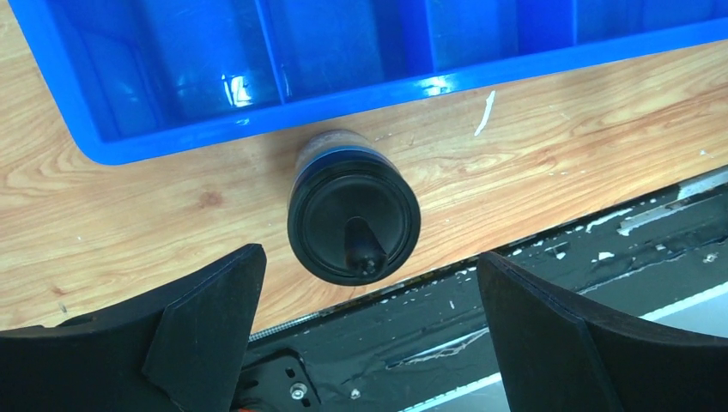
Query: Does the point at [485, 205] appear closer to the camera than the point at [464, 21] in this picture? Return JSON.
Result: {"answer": false}
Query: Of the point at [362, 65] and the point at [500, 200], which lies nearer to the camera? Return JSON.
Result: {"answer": "point at [362, 65]"}
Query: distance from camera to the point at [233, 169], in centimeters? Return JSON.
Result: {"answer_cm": 25.9}
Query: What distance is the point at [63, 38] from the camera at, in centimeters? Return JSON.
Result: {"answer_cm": 15.1}
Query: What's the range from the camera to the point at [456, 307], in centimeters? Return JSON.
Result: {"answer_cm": 32.3}
